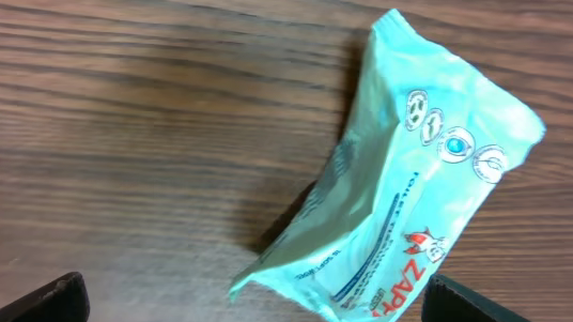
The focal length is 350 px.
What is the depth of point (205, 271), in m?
0.164
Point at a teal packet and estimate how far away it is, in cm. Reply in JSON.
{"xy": [443, 131], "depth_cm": 12.1}
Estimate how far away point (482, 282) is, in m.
0.177
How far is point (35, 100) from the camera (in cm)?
14.0
